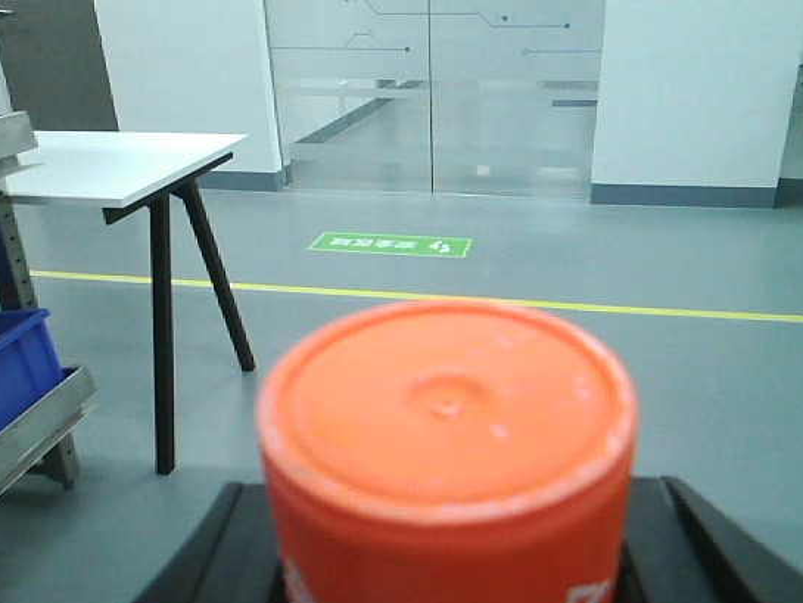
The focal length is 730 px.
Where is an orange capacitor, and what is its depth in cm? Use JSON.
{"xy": [445, 444], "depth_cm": 7.9}
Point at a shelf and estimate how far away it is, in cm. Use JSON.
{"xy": [22, 434], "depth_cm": 139.3}
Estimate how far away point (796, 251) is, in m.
3.219
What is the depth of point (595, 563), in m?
0.080
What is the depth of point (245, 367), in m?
2.283
